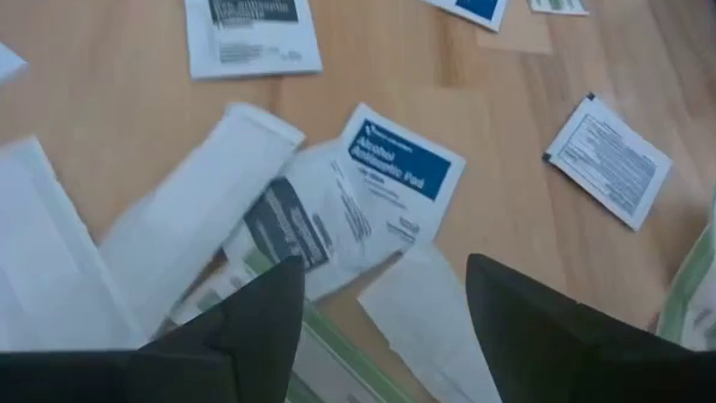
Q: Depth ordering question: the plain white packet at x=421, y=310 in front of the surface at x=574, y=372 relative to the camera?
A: No.
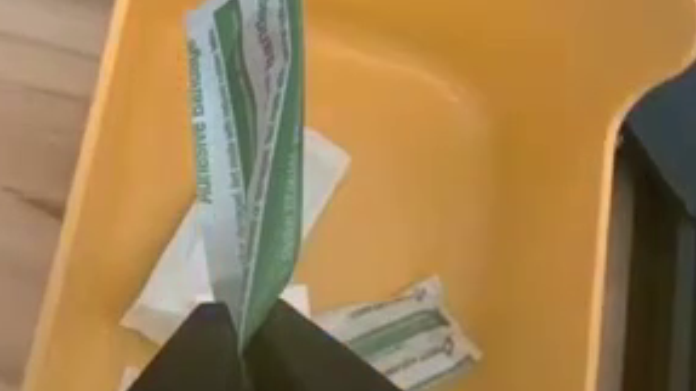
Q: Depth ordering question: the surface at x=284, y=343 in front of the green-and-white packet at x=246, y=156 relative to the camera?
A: Yes.
